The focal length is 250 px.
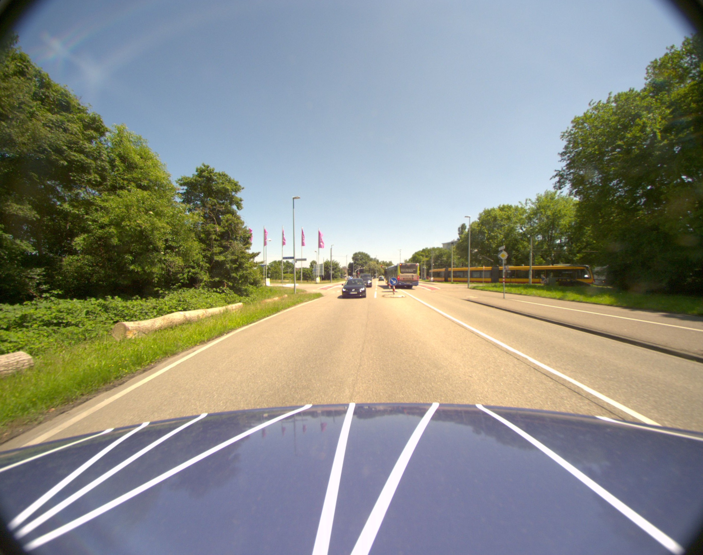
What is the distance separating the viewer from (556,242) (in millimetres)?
47596

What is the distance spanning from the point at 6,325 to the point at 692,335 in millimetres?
17449

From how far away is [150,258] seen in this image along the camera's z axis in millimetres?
11074

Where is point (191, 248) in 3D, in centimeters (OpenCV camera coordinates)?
(-800, -158, 1223)

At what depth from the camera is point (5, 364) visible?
13.5 ft

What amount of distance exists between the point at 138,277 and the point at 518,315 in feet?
51.6

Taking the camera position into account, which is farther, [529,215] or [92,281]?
[529,215]

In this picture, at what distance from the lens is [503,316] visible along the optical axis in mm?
10539

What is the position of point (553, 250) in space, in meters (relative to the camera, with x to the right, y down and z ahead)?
(40.99, -6.02, 50.36)

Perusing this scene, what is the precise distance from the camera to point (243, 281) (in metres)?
16.9

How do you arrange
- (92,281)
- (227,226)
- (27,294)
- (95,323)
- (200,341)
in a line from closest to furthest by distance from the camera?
(200,341)
(95,323)
(27,294)
(92,281)
(227,226)

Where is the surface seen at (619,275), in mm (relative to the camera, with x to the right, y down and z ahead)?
(23220, -445, 21461)

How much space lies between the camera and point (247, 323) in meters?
8.47

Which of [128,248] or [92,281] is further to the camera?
[92,281]

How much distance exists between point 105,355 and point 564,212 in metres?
63.0

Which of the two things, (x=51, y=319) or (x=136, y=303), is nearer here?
(x=51, y=319)

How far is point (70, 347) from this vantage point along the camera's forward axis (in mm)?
5667

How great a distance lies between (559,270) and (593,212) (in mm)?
17025

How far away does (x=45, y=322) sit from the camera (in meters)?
6.41

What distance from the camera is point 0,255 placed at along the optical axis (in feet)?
24.4

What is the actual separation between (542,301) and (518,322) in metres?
7.22

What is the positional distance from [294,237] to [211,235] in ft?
20.2

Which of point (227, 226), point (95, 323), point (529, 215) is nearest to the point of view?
point (95, 323)
